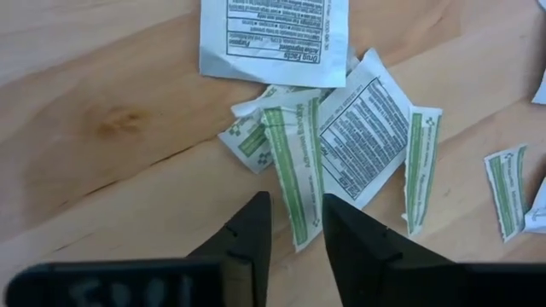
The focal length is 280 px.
the surface at <206, 83> depth value (millimetres) ... 94
estimated depth of the surface at <314, 23> (millimetres) ... 99
the surface at <378, 29> depth value (millimetres) ... 110
